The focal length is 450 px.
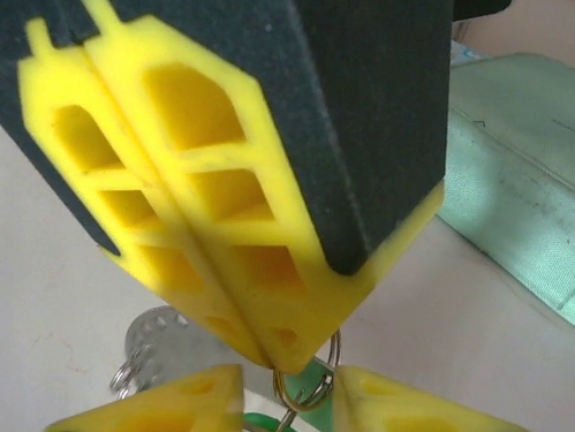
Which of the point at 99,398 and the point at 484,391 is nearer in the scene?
the point at 99,398

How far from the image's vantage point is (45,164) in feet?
0.196

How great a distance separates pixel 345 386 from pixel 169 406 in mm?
30

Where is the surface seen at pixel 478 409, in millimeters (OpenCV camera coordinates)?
(112, 114, 263)

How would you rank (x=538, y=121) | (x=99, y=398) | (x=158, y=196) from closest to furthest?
(x=158, y=196), (x=99, y=398), (x=538, y=121)

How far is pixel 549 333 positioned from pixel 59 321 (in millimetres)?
322

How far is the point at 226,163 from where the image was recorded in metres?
0.048

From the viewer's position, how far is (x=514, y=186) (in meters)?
0.328

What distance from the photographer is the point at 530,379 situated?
285mm

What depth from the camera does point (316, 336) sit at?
0.064 m

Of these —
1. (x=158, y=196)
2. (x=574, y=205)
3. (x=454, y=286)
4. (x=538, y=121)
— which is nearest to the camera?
(x=158, y=196)

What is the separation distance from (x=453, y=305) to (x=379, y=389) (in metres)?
0.263

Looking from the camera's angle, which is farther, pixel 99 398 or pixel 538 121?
pixel 538 121

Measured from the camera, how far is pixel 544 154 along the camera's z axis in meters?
0.328

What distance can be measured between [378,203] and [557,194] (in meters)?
0.309

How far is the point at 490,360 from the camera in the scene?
29.1 cm

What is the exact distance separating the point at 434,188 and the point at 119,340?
23.0cm

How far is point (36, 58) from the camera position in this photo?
4.8cm

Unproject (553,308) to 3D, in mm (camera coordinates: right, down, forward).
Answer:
(196, 68, 331)

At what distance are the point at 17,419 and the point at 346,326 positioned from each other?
0.612 ft

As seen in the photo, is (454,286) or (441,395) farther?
(454,286)

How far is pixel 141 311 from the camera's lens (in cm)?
26.9

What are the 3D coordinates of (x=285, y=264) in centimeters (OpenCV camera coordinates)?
(0.0, 0.6, 6.0)
